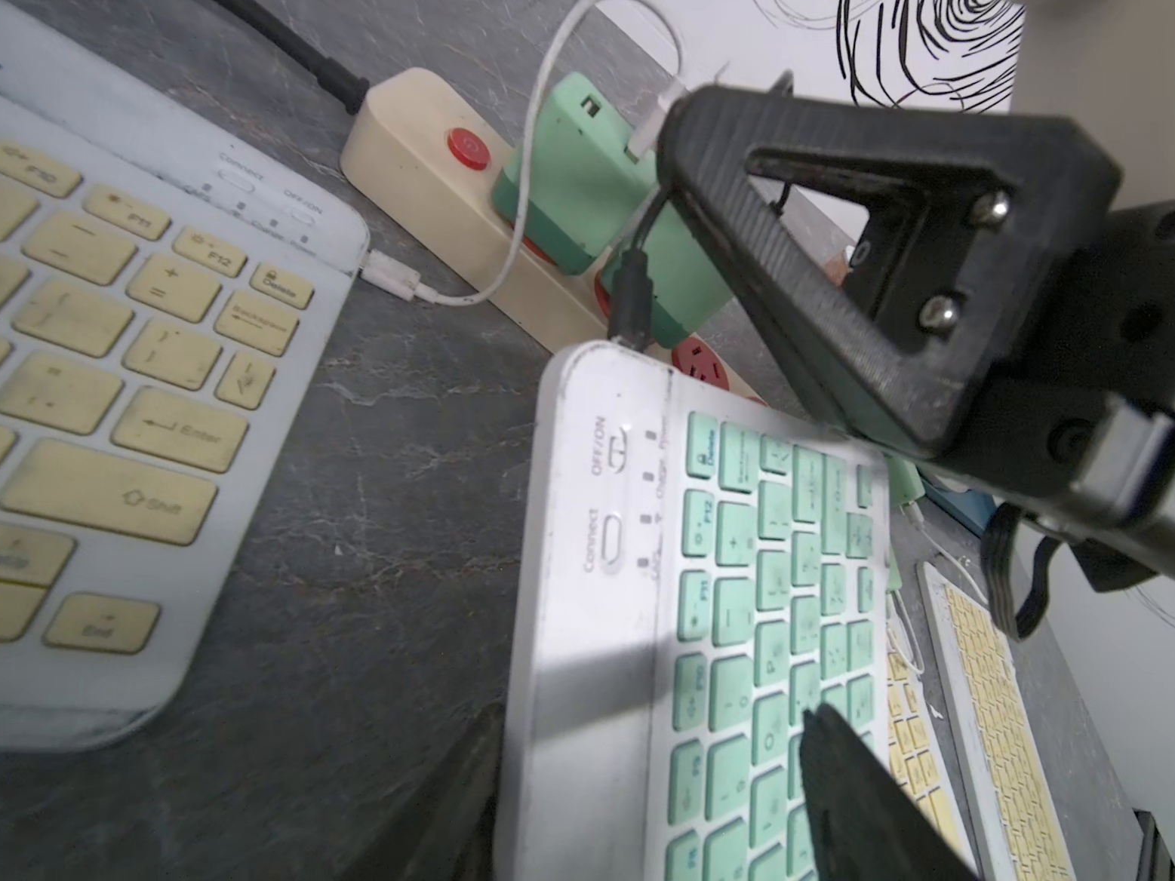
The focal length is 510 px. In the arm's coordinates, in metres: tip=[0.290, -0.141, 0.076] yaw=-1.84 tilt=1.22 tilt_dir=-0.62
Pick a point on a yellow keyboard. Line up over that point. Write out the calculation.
Yellow keyboard: pixel (1022, 841)
Spot straight below the gripper: (663, 719)
Offset right in the image ≈ 0.377 m
Offset up in the image ≈ -0.029 m
Image right, in the arm's axes = (cos(yaw), sin(yaw)) = (cos(-1.84), sin(-1.84)) = (-0.266, -0.964)
Image up, in the arm's axes = (-sin(yaw), cos(yaw)) = (0.964, -0.266)
Move = offset right * image right + offset up * image up = 0.377 * (-0.266, -0.964) + (-0.029) * (0.964, -0.266) = (-0.128, -0.356) m
Goal = tip + move = (0.290, -0.141) + (-0.128, -0.356) = (0.162, -0.497) m
Distance to move = sqrt((-0.128)^2 + (-0.356)^2) = 0.378 m
Already lined up (within 0.02 m)? 0.378 >= 0.02, so no
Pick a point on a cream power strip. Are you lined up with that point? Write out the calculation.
Cream power strip: pixel (422, 156)
Spot straight below the gripper: (663, 719)
Offset right in the image ≈ -0.071 m
Offset up in the image ≈ 0.157 m
Image right, in the arm's axes = (cos(yaw), sin(yaw)) = (cos(-1.84), sin(-1.84)) = (-0.266, -0.964)
Image up, in the arm's axes = (-sin(yaw), cos(yaw)) = (0.964, -0.266)
Move = offset right * image right + offset up * image up = -0.071 * (-0.266, -0.964) + 0.157 * (0.964, -0.266) = (0.170, 0.027) m
Goal = tip + move = (0.290, -0.141) + (0.170, 0.027) = (0.460, -0.114) m
Distance to move = sqrt(0.170^2 + 0.027^2) = 0.172 m
Lined up (within 0.02 m)? 0.172 >= 0.02, so no
